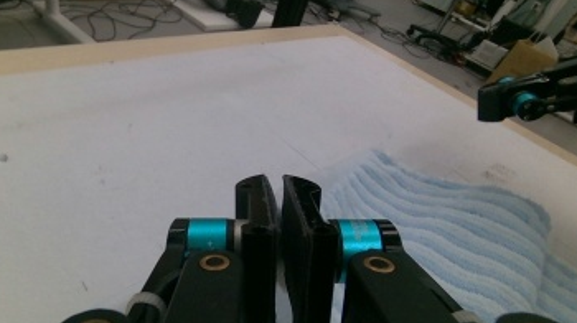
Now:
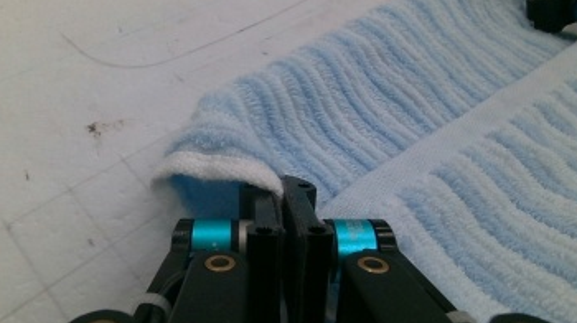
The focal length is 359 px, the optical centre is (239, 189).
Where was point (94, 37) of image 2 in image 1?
hidden
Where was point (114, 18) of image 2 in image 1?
hidden
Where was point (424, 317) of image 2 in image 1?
on the gripper
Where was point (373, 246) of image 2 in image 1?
on the gripper
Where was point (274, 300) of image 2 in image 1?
on the gripper
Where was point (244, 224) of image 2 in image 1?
on the gripper
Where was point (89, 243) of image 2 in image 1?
out of view
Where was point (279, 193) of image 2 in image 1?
on the gripper
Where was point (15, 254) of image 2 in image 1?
out of view
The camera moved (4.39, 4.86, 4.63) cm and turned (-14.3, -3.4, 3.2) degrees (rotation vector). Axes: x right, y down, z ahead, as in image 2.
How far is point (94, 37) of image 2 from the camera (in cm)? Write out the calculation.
Same point in image 1: hidden, so can't triangulate
Estimated depth ≈ 15.6 cm
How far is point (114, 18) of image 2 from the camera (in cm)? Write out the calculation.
Same point in image 1: hidden, so can't triangulate
Estimated depth ≈ 16.4 cm
